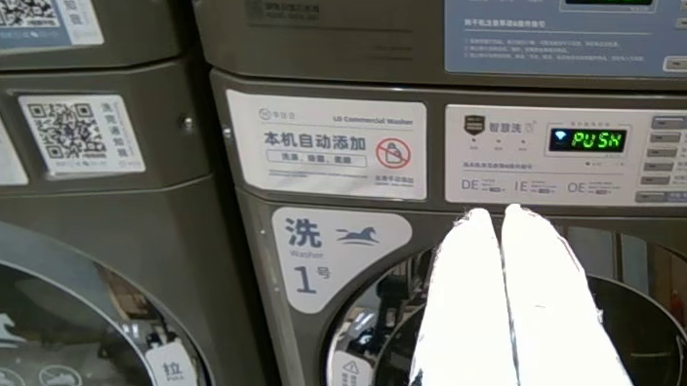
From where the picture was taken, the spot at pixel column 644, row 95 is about 21.0 inches away.
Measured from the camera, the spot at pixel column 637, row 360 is 28.6 inches away.
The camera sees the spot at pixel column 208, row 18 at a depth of 23.5 inches.
